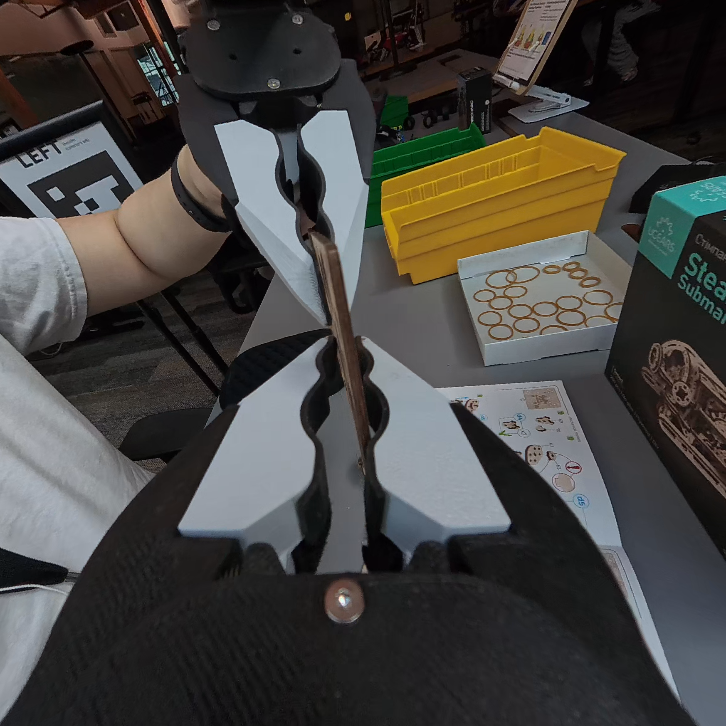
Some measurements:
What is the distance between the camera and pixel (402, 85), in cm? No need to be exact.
180 centimeters
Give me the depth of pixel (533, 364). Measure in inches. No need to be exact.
14 inches
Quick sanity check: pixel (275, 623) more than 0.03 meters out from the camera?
yes
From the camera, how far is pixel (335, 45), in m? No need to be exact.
0.17 meters
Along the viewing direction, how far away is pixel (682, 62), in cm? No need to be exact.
312 centimeters
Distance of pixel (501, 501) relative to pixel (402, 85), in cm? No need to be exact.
229 centimeters
